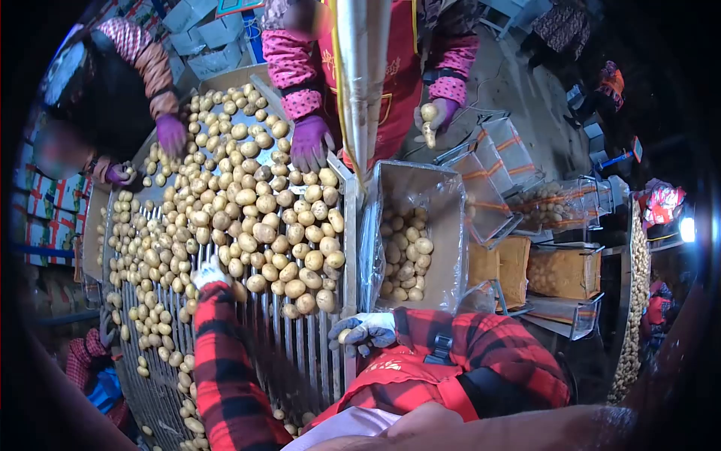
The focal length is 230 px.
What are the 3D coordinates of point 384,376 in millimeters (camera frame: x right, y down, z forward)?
(30, 188, 257)

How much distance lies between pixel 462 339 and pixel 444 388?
19.3 centimetres

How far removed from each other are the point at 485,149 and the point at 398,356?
2.567ft

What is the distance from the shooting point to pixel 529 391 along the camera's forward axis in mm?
127

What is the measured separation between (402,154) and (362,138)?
1196 millimetres

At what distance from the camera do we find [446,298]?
0.581 meters

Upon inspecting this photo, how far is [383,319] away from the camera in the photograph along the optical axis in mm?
456

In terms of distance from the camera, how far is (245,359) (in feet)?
1.111

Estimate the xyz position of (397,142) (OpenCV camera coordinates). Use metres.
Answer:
(0.133, -0.334, 0.808)

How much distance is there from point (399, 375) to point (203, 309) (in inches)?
14.71

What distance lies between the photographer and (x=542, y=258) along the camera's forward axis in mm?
1119

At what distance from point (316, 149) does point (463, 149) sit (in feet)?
1.664

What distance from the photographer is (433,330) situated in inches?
16.02

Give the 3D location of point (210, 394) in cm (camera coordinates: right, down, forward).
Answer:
(-22.6, 24.3, 22.3)

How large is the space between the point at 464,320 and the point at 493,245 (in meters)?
0.377

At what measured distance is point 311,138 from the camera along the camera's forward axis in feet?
1.716

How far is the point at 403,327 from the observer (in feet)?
1.440

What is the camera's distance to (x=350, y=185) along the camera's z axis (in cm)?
56.0
